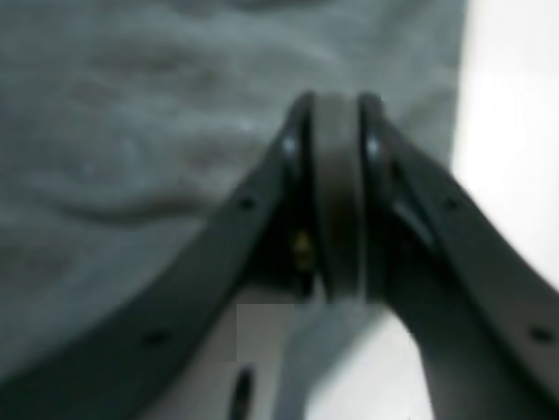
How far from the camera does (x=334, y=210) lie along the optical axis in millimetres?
94

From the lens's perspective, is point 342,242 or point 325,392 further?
point 325,392

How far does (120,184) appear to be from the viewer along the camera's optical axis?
16.6 centimetres

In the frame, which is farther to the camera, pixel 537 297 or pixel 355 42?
pixel 355 42

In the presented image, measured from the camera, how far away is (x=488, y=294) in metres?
0.061

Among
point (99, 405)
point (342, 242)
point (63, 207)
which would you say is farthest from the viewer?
point (63, 207)

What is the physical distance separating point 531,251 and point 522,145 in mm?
42

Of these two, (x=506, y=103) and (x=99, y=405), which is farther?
(x=506, y=103)

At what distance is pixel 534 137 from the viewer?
0.188m

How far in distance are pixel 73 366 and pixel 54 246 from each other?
11.5 centimetres

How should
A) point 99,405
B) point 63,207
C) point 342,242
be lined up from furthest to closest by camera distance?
point 63,207
point 342,242
point 99,405

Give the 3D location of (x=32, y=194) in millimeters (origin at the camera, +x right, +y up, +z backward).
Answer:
(-73, 5, -162)

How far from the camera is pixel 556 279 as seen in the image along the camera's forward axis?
0.182 metres

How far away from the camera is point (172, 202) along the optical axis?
0.553 ft

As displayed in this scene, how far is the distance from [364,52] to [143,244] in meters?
0.105

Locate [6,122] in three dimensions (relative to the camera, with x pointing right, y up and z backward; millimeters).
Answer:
(-83, 28, -166)

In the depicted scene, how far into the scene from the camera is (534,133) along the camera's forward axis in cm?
18.9

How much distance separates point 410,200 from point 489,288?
0.083 ft

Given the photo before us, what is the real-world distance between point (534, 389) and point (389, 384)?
0.421ft

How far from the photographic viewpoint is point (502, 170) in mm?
184

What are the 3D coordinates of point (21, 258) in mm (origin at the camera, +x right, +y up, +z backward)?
(-74, -13, -160)

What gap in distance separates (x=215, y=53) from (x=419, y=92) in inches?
3.06

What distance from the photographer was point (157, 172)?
0.168 meters
